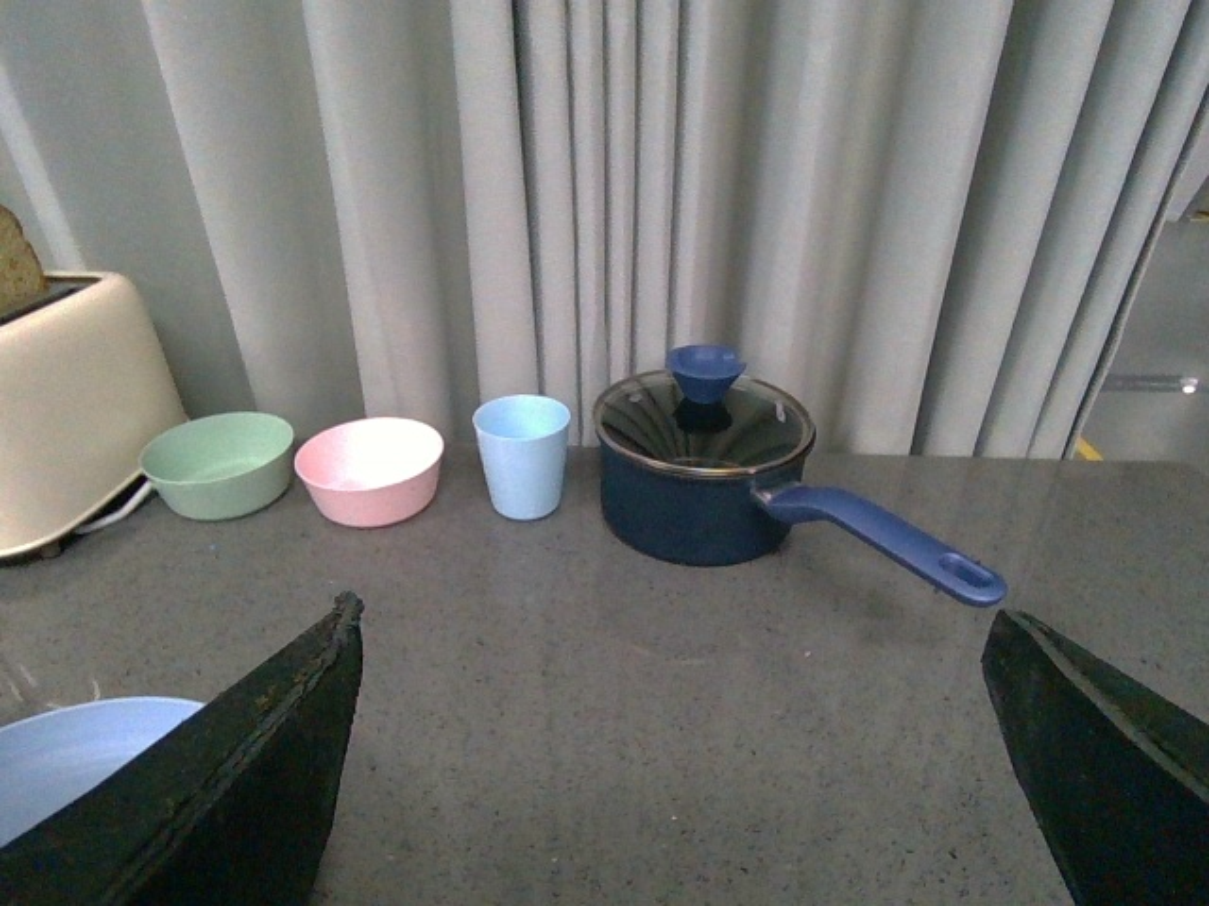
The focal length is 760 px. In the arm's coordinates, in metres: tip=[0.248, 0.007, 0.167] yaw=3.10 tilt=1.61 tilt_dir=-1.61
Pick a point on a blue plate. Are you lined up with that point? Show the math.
Blue plate: at (84, 750)
Spot straight below the gripper: below the image
Error right in the image ≈ -0.282 m
Error up in the image ≈ 0.188 m
Image right, in the arm's axes = (cos(yaw), sin(yaw)) = (cos(3.10), sin(3.10)) = (-0.999, 0.042)
Image up, in the arm's axes = (-sin(yaw), cos(yaw)) = (-0.042, -0.999)
Move = error right × image right + error up × image up = -0.282 × (-0.999, 0.042) + 0.188 × (-0.042, -0.999) = (0.274, -0.200) m
New position = tip + move = (0.248, 0.007) + (0.274, -0.200) = (0.522, -0.193) m
Distance to move = √(0.274² + (-0.200)²) = 0.339 m
Lined up (within 0.02 m)? 0.339 ≥ 0.02, so no
